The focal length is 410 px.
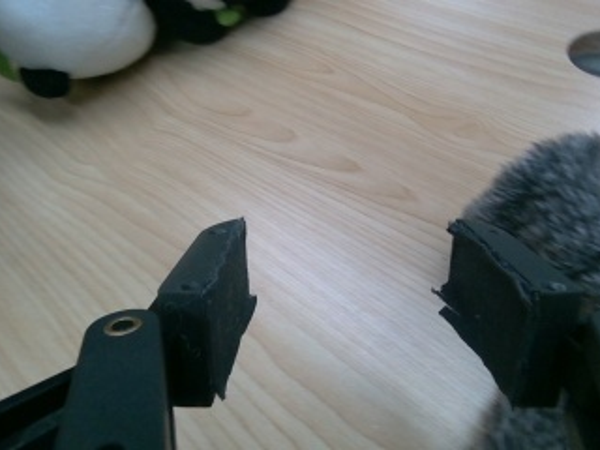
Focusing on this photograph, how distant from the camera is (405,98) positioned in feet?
0.857

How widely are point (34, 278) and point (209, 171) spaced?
117 millimetres

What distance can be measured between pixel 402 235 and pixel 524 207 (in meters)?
0.081

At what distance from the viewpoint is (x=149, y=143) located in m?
0.281

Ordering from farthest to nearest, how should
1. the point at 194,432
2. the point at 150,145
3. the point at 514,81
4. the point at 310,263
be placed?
the point at 150,145, the point at 514,81, the point at 310,263, the point at 194,432

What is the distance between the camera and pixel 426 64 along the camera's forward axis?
27.5cm

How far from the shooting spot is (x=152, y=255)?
0.757 feet

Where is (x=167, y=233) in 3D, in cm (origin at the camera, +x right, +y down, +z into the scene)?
(-7.6, 0.5, 23.7)

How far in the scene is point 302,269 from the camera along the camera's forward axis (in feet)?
0.687

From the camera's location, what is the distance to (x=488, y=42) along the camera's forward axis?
0.906 ft

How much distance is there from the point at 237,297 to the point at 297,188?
15.1cm

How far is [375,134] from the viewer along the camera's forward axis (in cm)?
24.9

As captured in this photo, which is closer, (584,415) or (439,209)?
(584,415)

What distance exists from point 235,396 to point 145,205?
0.427 ft

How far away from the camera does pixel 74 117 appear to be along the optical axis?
12.28 inches

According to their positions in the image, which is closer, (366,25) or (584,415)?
(584,415)

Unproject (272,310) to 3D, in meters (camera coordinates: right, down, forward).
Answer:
(-0.013, 0.042, 0.200)
